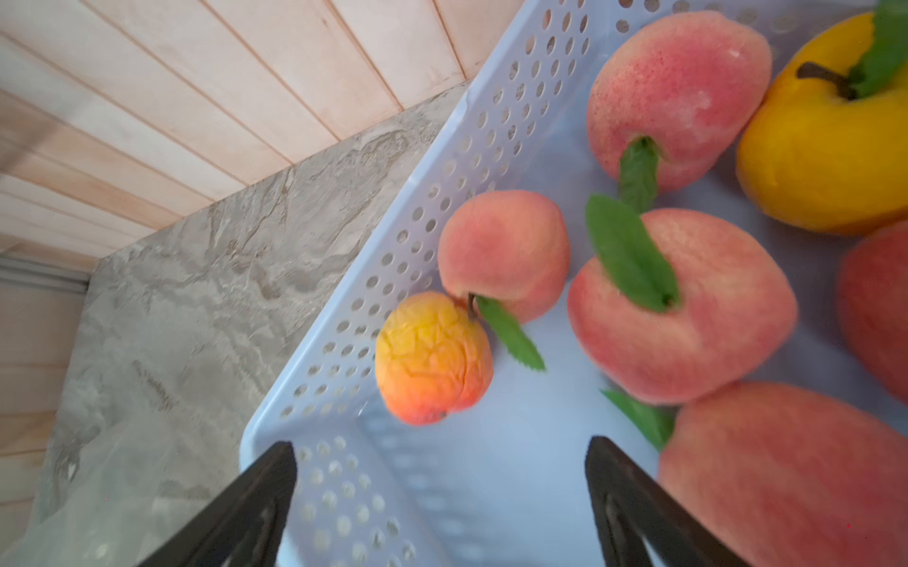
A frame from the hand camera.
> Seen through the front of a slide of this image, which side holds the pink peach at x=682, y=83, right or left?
Right.
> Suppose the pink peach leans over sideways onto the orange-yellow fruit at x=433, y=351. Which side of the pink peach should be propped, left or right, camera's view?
Left.
